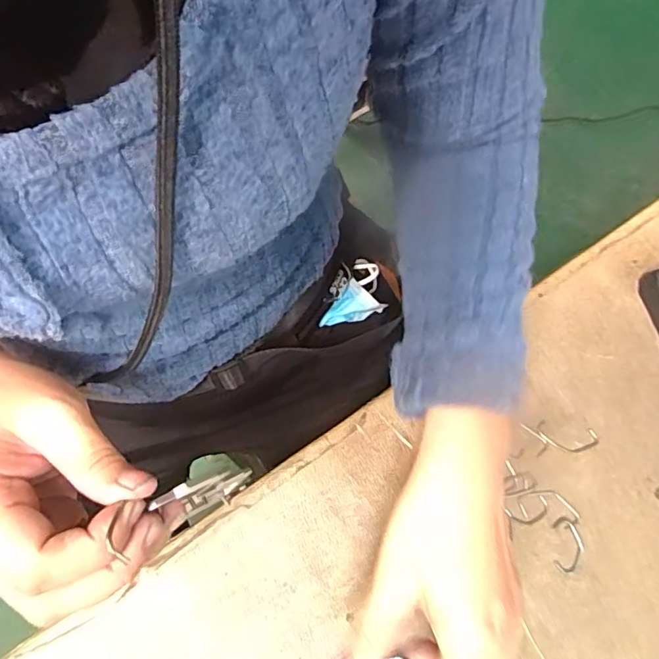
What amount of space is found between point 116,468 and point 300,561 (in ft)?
0.540

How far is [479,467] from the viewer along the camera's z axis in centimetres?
24.1

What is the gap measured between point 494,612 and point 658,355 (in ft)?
0.811

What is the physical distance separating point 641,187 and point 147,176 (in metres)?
1.489

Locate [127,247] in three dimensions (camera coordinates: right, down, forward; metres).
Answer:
(-0.065, -0.026, 0.169)

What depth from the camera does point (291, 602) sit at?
1.041 ft

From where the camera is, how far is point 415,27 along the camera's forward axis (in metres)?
0.206

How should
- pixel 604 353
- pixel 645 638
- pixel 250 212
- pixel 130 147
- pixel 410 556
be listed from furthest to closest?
pixel 604 353 → pixel 645 638 → pixel 410 556 → pixel 250 212 → pixel 130 147

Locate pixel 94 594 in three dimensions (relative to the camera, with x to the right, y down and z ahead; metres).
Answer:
(-0.085, 0.095, 0.189)

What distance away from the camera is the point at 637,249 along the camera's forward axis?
401 millimetres

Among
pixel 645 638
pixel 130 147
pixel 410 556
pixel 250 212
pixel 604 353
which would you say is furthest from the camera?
pixel 604 353

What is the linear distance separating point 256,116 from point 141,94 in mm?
32

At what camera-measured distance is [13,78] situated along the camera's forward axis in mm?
137

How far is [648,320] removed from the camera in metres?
0.381

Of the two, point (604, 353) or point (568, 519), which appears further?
point (604, 353)

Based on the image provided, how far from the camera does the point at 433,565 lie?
9.28 inches

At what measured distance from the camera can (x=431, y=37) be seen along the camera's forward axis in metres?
0.207

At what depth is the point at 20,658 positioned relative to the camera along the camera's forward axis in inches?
12.11

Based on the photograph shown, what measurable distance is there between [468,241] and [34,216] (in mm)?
195

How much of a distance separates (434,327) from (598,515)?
0.597 ft

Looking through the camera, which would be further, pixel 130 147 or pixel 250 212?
pixel 250 212

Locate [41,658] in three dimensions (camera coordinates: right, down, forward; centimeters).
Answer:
(-16.9, 19.3, 30.7)
